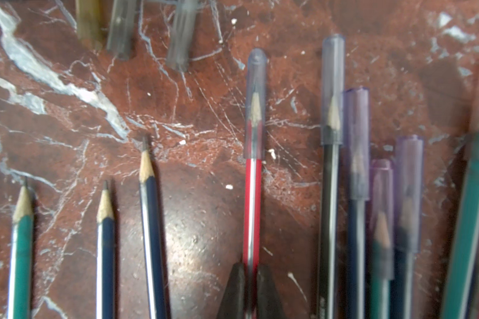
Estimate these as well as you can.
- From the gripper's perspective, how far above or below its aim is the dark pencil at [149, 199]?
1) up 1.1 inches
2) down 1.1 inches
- 1)
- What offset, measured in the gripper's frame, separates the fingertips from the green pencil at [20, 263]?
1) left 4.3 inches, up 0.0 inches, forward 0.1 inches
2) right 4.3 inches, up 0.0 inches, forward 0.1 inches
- 1)
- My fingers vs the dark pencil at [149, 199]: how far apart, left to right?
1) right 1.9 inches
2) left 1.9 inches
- 2)
